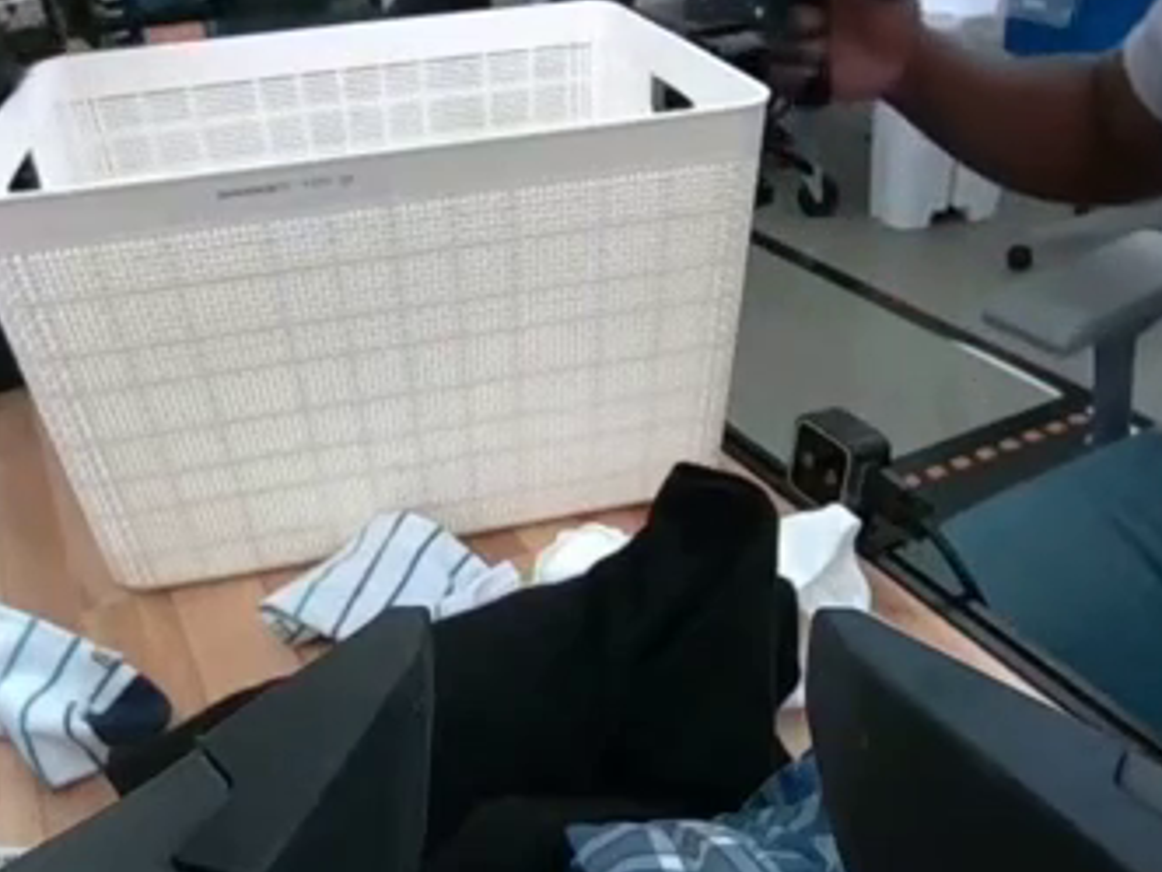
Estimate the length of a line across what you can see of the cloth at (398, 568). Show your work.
Real size ≈ 9.8 cm
Endpoints: (270, 595), (472, 553)
Apparent size = √((472 - 270)² + (595 - 553)²) = 206 px
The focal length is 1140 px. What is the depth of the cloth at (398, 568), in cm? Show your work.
Distance from the camera = focal length × real size / apparent size = 1140 × 9.8 / 206 = 54.2 cm
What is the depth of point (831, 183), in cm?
321.2
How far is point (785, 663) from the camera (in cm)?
39.6
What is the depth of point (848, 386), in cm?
235.8
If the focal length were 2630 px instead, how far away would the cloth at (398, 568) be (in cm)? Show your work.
Distance from the camera = focal length × real size / apparent size = 2630 × 9.8 / 206 = 125.1 cm
